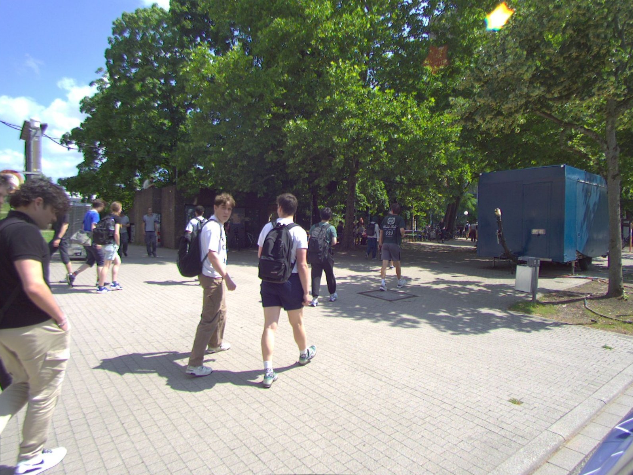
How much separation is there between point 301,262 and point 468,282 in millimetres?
7156

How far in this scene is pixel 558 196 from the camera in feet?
35.6

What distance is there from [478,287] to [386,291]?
229 centimetres

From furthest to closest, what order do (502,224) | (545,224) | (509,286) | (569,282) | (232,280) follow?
1. (502,224)
2. (545,224)
3. (569,282)
4. (509,286)
5. (232,280)

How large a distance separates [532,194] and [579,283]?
2.77 m

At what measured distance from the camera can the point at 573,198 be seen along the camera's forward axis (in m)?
11.0

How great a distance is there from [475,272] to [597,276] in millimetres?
3024

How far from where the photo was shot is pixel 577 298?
7.94 metres

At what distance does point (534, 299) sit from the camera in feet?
24.5

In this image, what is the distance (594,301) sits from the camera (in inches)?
296

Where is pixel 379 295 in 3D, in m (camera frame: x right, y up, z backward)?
(1.27, -1.11, -7.96)

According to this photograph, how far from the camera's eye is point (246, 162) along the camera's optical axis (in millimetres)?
17325

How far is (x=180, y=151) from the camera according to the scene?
19.3 metres

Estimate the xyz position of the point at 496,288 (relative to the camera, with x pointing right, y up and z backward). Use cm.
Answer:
(413, -112, -908)

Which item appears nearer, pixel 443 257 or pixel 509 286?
pixel 509 286

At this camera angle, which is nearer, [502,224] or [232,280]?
[232,280]

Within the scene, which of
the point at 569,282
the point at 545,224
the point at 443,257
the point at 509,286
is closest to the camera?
the point at 509,286

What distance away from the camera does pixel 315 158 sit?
50.5ft

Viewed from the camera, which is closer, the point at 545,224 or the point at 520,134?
the point at 545,224

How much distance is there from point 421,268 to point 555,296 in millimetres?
3996

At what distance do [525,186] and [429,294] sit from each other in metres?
5.60

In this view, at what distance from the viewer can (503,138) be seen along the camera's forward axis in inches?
681

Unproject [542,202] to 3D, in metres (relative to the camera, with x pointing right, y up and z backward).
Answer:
(6.41, 0.95, -11.20)
